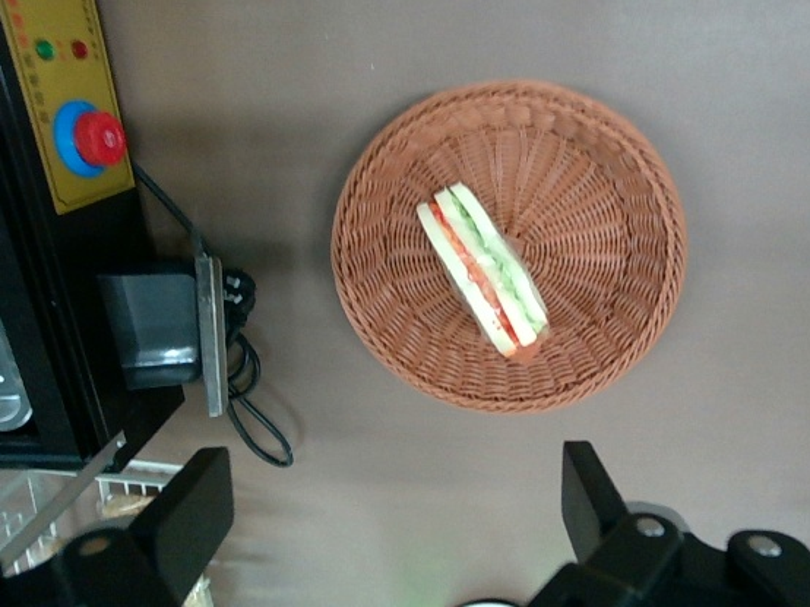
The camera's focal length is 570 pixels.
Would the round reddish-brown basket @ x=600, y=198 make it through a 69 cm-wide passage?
Yes
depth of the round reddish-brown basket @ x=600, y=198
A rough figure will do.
It's about 49 cm away.
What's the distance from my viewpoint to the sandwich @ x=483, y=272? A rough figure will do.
It's about 44 cm away.
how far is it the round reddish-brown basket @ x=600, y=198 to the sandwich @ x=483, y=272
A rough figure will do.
About 13 cm.
